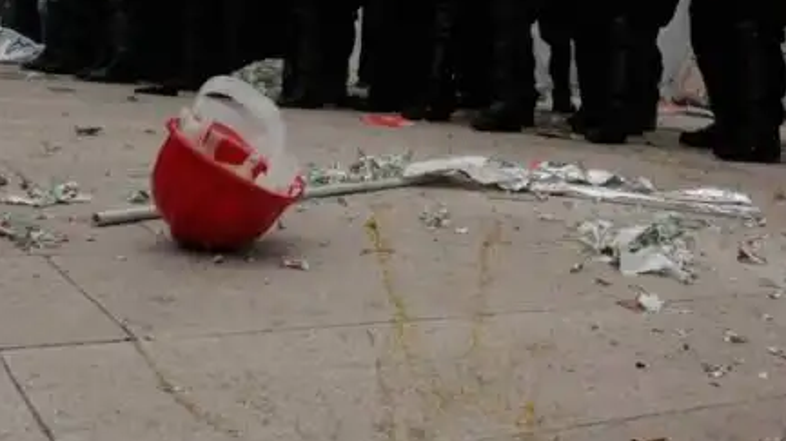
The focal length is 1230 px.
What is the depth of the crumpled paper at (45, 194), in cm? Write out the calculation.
Endpoints: (1, 201), (83, 191)
Actual size ≈ 31.6 cm
Size in pixels = √((83 − 1)² + (201 − 191)²) = 83 px
Distance from the camera = focal length × actual size / size in pixels = 1230 × 31.6 / 83 = 468.3 cm
